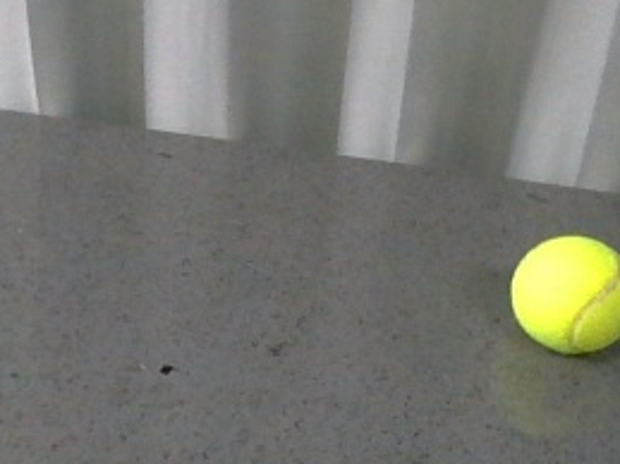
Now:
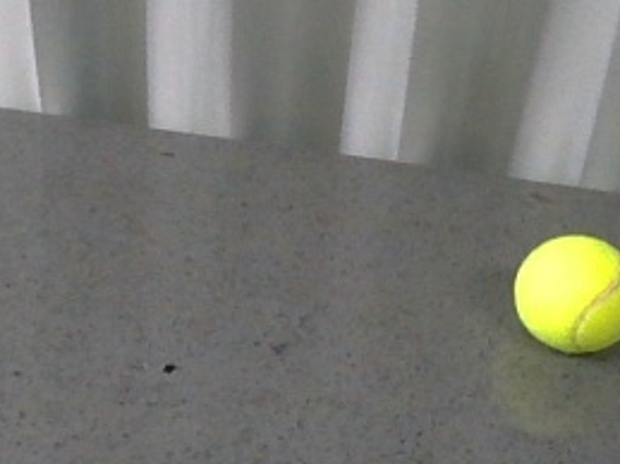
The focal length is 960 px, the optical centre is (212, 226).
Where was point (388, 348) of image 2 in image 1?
[385, 348]
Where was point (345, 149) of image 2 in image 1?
[342, 150]
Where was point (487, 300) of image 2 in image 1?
[483, 300]
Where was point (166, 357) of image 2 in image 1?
[163, 358]
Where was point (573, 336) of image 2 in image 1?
[570, 336]
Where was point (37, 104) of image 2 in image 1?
[34, 105]
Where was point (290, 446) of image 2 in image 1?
[287, 447]
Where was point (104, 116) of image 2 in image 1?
[101, 117]
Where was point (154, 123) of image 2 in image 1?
[151, 124]
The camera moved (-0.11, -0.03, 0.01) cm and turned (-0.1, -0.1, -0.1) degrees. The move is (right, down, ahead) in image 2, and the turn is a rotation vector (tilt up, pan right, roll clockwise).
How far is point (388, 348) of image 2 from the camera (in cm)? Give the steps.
In image 1: (385, 348)
Lens distortion: small
Corrected for the turn = (385, 348) rotated by (0.1, 0.1, 0.1) degrees = (386, 347)
Parallax in x = 386 - 388 = -2 px, too small to triangulate
Estimated depth ≈ 54.7 cm
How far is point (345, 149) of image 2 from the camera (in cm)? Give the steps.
In image 1: (342, 150)
Lens distortion: small
Corrected for the turn = (342, 150) rotated by (0.1, 0.1, 0.1) degrees = (344, 149)
Parallax in x = 344 - 345 = -1 px, too small to triangulate
Estimated depth ≈ 75.4 cm
